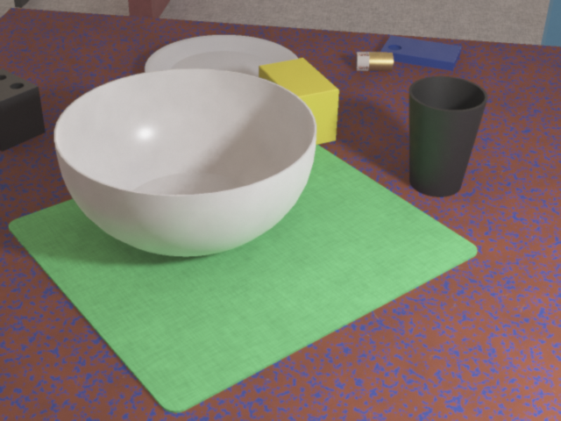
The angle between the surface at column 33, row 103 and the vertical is 0°.
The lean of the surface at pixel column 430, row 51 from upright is 90°.
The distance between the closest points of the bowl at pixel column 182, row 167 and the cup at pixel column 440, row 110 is 11.0 centimetres.
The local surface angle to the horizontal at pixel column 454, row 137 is 84°.
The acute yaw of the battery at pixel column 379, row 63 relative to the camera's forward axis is 88°.
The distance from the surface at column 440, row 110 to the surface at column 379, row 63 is 33.5 centimetres.
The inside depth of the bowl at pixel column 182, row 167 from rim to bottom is 10.4 centimetres.
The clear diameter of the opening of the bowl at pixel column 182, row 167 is 25.2 centimetres.
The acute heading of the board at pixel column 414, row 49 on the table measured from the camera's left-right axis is 20°.
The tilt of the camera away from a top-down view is 56°.
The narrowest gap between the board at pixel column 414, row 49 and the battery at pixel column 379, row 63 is 1.9 centimetres.
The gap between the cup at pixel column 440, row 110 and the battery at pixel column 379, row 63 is 25.0 centimetres.
